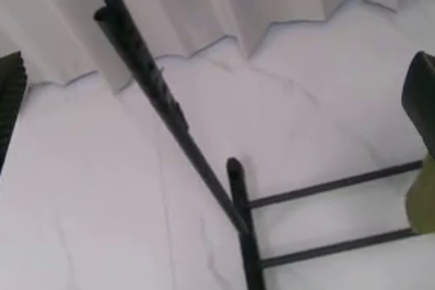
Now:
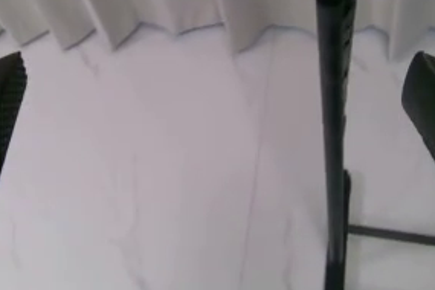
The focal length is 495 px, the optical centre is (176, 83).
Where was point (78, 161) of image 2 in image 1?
[4, 236]
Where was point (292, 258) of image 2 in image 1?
[212, 249]
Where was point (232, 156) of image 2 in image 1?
[140, 182]
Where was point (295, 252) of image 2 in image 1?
[213, 243]
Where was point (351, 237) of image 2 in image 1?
[255, 211]
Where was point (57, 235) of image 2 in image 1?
out of view
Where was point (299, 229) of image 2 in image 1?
[212, 222]
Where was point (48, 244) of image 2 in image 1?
out of view
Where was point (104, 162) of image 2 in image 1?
[28, 229]
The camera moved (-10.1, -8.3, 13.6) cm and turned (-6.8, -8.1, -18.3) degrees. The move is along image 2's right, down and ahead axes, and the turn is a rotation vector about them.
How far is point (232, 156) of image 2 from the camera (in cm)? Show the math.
In image 1: (140, 182)
Lens distortion: small
Without the rotation = (140, 182) rotated by (6.8, 8.1, 18.3) degrees = (189, 118)
Disparity in x = 189 − 232 = -43 px
Pixels from centre = 189 − 176 = 13 px
Depth = (focal length × move right − pixels from centre × move ahead) / disparity = (495 × (-10.1) − 13 × 13.6) / (-43) = (-4999.5 − 176.8) / (-43) = -5176.3 / (-43) = 120.4 cm
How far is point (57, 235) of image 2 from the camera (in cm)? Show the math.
In image 1: out of view, so can't triangulate
Depth ≈ 116.2 cm
